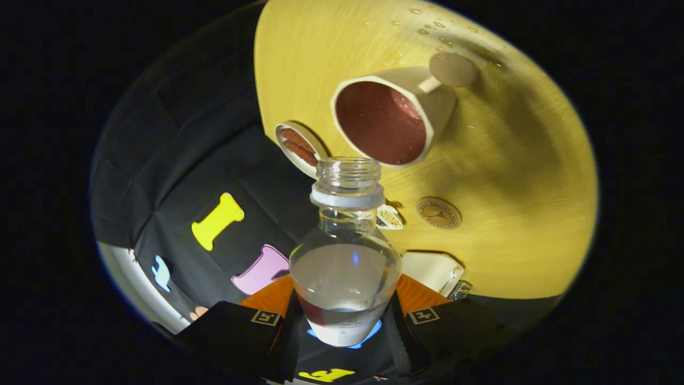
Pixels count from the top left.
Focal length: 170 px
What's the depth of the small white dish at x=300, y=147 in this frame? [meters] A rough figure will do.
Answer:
0.43 meters
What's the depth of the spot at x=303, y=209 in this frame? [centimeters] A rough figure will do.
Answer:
69 centimeters
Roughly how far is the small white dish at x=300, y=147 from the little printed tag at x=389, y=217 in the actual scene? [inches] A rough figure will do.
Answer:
12 inches
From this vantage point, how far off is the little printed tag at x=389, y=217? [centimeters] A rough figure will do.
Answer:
40 centimeters
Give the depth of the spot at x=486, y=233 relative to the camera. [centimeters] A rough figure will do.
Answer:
24 centimeters
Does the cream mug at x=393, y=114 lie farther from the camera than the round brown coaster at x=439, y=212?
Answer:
nope
